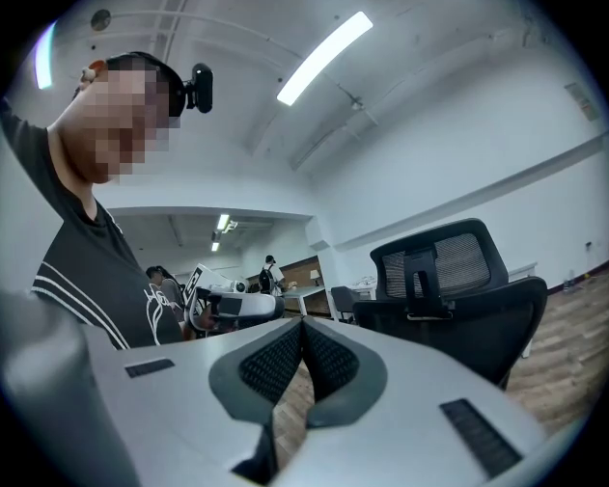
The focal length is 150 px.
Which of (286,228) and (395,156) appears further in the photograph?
(286,228)

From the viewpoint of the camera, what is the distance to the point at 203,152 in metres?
1.63

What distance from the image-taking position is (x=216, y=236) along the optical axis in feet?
13.41

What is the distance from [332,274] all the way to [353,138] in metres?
2.39

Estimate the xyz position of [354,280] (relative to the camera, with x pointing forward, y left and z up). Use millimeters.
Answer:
(2393, -864, -634)

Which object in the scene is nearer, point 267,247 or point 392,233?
point 392,233

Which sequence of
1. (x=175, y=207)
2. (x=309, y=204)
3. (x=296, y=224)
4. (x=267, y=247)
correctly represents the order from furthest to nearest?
1. (x=267, y=247)
2. (x=296, y=224)
3. (x=309, y=204)
4. (x=175, y=207)

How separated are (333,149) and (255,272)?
4.65 m

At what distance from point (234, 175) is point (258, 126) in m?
0.86

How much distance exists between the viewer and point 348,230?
7.574 feet

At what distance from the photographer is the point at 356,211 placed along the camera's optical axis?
2171 millimetres

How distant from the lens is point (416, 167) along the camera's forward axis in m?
1.44

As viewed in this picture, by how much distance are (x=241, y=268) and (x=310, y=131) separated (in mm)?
5369

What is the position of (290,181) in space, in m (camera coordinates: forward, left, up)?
(2.501, 0.244, 1.116)

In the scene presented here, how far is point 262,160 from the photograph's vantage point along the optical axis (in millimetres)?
2228

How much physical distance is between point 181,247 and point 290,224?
14.938ft

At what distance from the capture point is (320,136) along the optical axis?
203.0 cm

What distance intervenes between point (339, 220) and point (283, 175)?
4.135ft

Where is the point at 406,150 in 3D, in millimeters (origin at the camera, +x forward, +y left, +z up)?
(1483, -1340, 1217)

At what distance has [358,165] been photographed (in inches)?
80.41

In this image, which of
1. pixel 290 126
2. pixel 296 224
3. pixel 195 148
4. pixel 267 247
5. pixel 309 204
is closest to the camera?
pixel 195 148

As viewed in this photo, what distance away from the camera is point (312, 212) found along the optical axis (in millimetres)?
2620

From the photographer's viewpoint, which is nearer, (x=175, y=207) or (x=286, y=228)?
(x=175, y=207)
